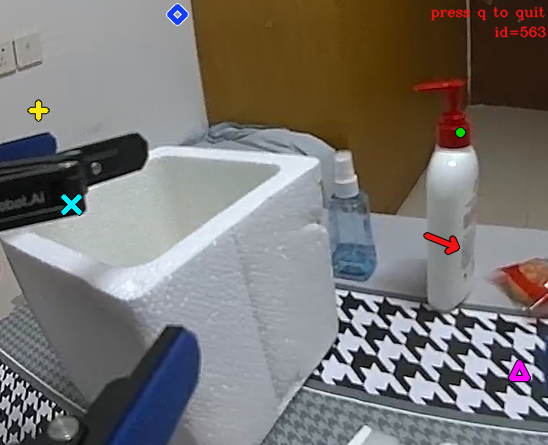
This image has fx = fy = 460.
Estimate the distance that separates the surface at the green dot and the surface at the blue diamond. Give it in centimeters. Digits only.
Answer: 148.3
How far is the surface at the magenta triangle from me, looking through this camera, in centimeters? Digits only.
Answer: 30.6
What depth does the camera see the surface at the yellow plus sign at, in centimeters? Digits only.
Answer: 115.3
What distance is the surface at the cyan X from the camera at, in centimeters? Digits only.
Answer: 16.6
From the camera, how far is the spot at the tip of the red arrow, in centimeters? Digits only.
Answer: 35.6
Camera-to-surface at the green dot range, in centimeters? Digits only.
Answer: 33.1
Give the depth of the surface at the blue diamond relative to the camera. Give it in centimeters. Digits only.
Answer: 154.2
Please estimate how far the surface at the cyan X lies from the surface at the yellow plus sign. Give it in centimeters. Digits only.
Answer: 119.2
